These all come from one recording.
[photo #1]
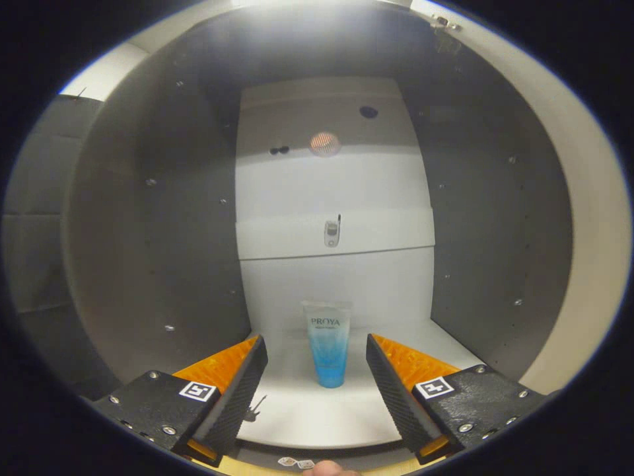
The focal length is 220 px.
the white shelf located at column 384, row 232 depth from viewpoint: 14 in.
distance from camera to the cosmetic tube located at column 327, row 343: 7 in.
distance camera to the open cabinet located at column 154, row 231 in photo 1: 7 in.
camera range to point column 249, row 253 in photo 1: 14 in.
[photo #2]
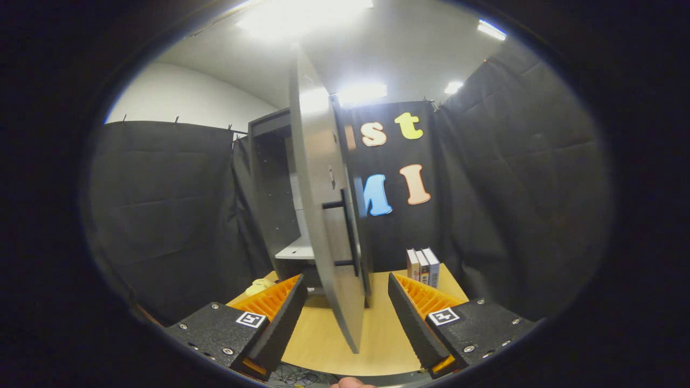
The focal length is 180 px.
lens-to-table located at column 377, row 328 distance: 17 in.
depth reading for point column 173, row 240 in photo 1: 8 in.
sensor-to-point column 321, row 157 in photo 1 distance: 14 in.
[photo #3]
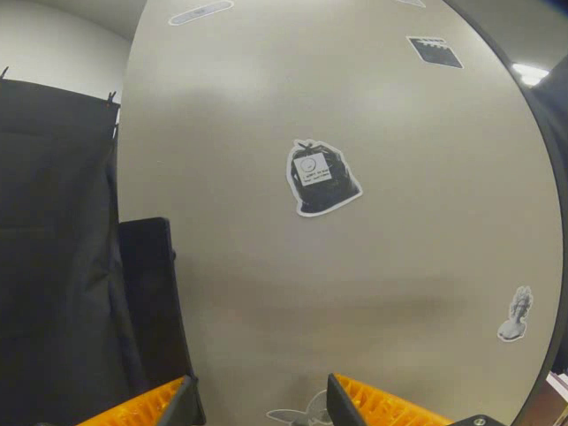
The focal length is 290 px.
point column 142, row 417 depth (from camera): 3 in.
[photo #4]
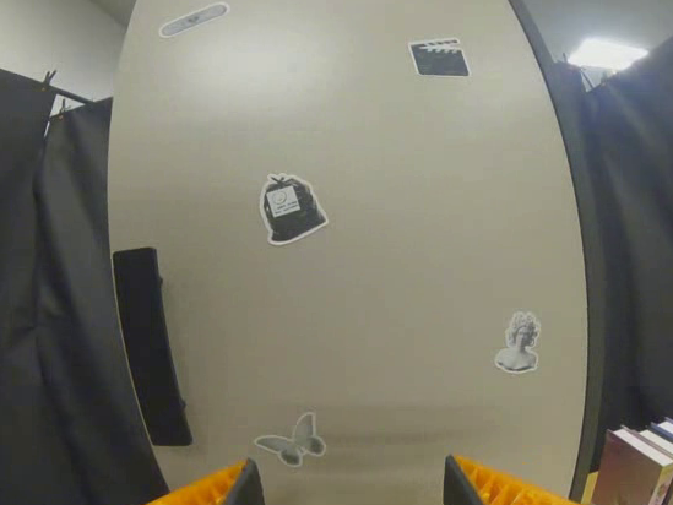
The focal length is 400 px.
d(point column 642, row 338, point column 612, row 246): 11 in.
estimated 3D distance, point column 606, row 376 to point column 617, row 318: 7 in.
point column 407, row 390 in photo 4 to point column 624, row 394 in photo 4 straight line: 35 in.
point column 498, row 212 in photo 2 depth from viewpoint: 25 in.
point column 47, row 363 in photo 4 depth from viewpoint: 26 in.
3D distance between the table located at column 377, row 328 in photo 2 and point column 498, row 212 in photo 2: 31 in.
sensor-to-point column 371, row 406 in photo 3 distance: 4 in.
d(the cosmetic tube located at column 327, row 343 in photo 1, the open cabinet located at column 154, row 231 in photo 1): 8 in.
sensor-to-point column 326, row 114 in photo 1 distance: 14 in.
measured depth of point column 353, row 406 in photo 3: 4 in.
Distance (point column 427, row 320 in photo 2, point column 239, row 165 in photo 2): 60 in.
